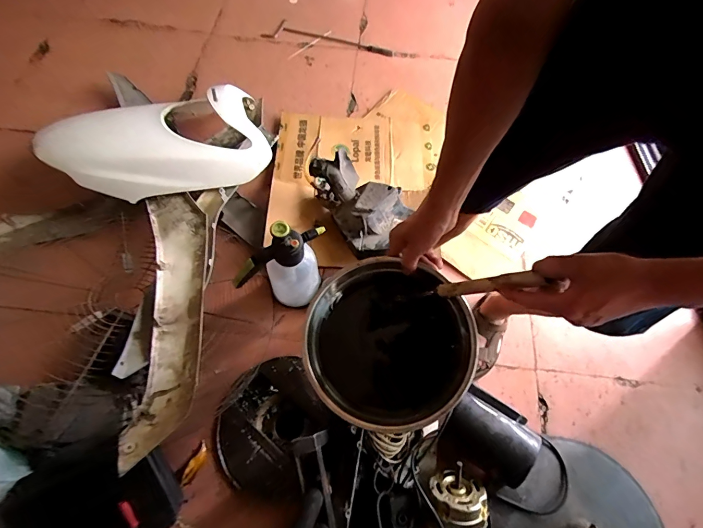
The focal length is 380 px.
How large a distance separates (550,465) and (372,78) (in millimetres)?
1336

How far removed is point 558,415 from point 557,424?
0.077 feet

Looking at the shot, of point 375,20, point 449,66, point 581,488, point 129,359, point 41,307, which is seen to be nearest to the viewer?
point 129,359

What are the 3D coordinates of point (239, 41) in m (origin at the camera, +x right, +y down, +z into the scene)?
(-0.442, -0.874, 1.496)

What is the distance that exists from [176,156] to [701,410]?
1.49 metres

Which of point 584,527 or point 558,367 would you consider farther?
point 558,367

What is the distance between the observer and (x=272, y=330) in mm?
1003

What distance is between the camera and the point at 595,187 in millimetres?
1202

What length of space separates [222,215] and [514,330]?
857mm

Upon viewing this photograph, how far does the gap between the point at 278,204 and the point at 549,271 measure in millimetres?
815

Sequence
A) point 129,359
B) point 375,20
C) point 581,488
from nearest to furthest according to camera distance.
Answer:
point 129,359 < point 581,488 < point 375,20

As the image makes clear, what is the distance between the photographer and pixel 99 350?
0.77 m

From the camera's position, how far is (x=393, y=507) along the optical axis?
77.5 centimetres

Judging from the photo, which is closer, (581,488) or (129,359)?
(129,359)

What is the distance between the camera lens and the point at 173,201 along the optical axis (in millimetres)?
1028

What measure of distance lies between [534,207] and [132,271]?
1.18 meters

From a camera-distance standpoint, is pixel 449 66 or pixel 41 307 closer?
pixel 41 307

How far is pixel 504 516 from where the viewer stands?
2.656 feet

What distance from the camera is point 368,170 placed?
1.24 meters

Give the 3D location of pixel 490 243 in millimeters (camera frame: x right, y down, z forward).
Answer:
(416, -62, 1140)

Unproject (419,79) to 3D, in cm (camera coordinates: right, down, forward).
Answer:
(25.4, -68.7, 142.0)

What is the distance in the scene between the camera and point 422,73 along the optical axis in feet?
4.67

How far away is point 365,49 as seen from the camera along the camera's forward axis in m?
1.49
